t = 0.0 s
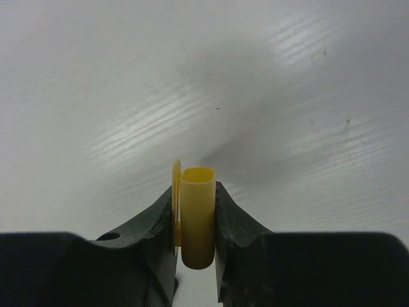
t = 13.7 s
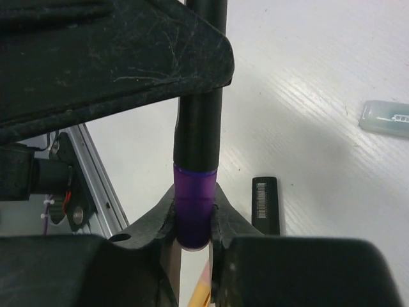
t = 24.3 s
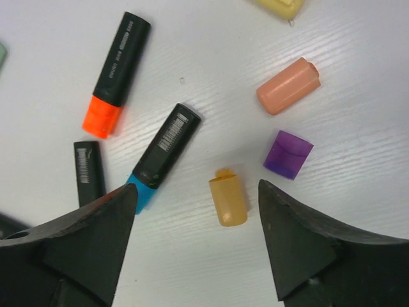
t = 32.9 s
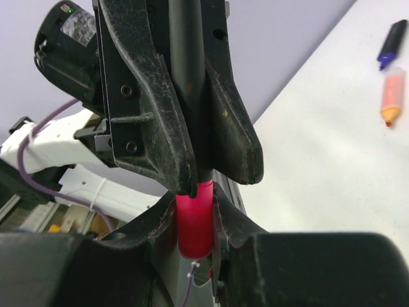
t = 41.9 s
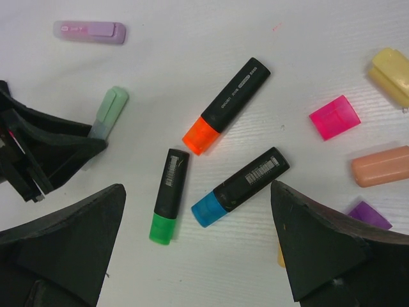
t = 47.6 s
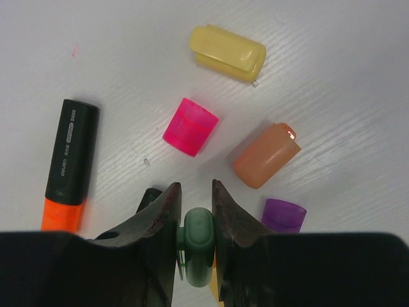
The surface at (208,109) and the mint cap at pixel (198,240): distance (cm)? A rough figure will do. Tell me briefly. 9cm or so.
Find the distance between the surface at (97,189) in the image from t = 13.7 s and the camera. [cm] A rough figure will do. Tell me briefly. 41cm, roughly.
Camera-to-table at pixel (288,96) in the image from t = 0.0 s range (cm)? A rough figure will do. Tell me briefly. Estimated at 15cm.
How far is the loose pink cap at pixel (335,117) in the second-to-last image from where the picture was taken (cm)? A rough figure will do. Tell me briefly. Somewhere near 20cm.
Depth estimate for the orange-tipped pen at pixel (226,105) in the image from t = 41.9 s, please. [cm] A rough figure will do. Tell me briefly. Maybe 24cm.
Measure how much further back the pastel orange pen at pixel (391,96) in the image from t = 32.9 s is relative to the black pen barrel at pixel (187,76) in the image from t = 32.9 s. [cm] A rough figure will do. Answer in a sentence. It's 25cm farther away.
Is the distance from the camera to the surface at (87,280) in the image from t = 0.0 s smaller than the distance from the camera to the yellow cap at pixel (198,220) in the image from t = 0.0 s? Yep.
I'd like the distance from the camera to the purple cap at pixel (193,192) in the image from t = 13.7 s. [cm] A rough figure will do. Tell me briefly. Maybe 10cm.
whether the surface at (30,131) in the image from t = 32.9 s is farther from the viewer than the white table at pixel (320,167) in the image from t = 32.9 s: Nope.
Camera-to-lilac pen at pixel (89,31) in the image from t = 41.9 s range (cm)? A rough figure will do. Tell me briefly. Close to 30cm.
